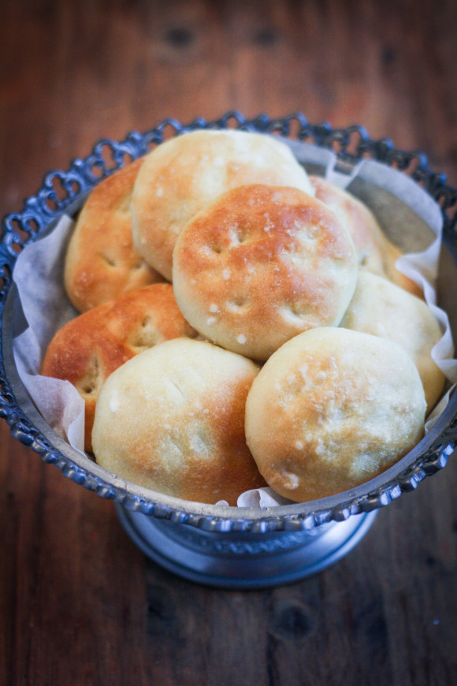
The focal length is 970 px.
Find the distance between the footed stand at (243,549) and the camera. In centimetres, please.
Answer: approx. 53.8 centimetres
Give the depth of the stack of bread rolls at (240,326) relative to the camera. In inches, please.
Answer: approx. 19.0 inches
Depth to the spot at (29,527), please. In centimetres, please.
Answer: approx. 58.9 centimetres
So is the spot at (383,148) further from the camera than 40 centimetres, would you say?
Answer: yep
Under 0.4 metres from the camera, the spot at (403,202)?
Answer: nope
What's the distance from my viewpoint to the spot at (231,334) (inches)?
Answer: approx. 19.2 inches
